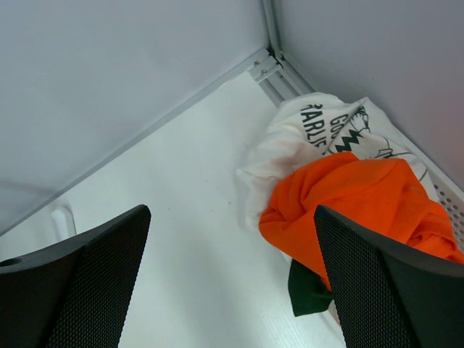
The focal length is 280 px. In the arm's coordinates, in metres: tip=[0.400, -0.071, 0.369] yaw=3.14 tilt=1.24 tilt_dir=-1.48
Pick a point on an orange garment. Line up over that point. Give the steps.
Orange garment: at (379, 193)
Going straight down, the gripper lands at: (280, 244)
Offset right in the image ≈ 0.114 m
Offset up in the image ≈ 0.049 m
Image right, in the arm's axes = (cos(yaw), sin(yaw)) = (cos(3.14), sin(3.14)) = (-1.000, 0.002)
Image up, in the arm's axes = (-sin(yaw), cos(yaw)) = (-0.002, -1.000)
Move = offset right · image right + offset up · image up = 0.114 · (-1.000, 0.002) + 0.049 · (-0.002, -1.000) = (-0.114, -0.049) m
Goal = tip + move = (0.400, -0.071) + (-0.114, -0.049) = (0.286, -0.120) m
Length of the move = √((-0.114)² + (-0.049)²) = 0.124 m
Lined up before moving (within 0.02 m)? 0.124 ≥ 0.02, so no
